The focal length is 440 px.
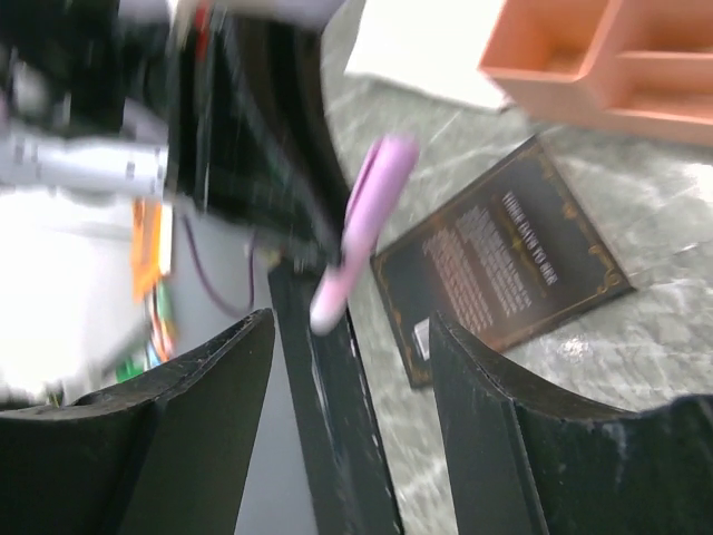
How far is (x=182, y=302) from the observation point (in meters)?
0.82

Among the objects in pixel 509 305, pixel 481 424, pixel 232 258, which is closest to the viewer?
pixel 481 424

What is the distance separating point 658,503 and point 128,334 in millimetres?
1096

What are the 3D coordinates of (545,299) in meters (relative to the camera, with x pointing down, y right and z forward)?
(0.027, 0.141, 0.341)

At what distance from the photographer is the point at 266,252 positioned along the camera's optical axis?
25.37 inches

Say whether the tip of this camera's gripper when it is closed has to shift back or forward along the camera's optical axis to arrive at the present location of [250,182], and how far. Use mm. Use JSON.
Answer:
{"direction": "forward", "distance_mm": 72}

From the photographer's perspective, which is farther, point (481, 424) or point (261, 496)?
point (261, 496)

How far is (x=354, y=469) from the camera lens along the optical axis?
1.501 feet

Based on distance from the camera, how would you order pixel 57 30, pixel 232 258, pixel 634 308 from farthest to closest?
pixel 232 258 → pixel 634 308 → pixel 57 30

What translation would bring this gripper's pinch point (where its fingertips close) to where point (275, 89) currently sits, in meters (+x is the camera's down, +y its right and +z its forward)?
(-0.104, -0.038, 0.062)

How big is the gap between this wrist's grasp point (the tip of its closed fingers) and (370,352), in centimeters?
33.2

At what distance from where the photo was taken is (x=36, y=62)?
0.22 meters

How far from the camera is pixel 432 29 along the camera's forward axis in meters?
0.45

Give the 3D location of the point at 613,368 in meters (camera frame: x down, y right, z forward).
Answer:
(0.073, 0.177, 0.309)

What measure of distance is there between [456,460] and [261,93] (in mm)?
172

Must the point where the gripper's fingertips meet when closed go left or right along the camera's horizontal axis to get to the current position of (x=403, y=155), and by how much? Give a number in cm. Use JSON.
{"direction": "right", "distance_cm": 2.1}

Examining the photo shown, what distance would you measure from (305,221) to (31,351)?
4.065 feet

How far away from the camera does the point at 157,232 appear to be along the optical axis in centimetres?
93.7

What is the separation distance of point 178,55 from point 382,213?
0.12 metres

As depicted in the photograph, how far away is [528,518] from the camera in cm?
6.4

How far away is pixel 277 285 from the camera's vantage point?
0.60 meters

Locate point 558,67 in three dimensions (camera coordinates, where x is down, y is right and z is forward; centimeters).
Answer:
(-16.7, 16.4, 36.7)

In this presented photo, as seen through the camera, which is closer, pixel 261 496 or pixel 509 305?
pixel 509 305

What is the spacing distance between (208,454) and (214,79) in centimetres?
16.7

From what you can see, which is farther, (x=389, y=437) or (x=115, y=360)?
(x=115, y=360)

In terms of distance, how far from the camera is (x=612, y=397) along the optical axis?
1.005 ft

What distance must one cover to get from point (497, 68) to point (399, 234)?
0.19m
